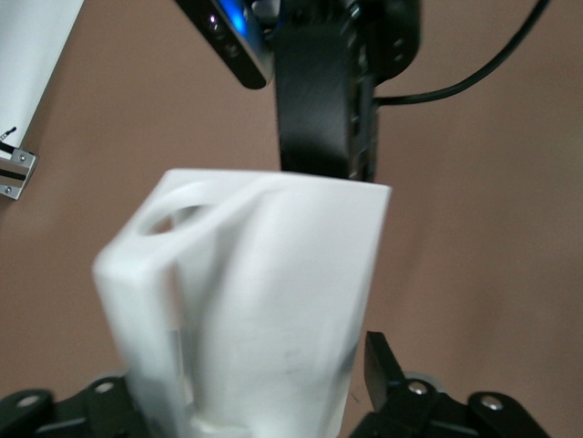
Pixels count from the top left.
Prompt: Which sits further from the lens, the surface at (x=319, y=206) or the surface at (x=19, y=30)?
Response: the surface at (x=19, y=30)

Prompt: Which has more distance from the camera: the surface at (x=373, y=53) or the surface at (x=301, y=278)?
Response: the surface at (x=373, y=53)

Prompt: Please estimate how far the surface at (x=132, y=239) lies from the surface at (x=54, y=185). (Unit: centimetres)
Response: ~62.8 cm

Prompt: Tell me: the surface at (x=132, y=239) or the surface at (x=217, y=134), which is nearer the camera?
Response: the surface at (x=132, y=239)

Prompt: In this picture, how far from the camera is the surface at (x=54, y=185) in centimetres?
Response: ~59.5 cm

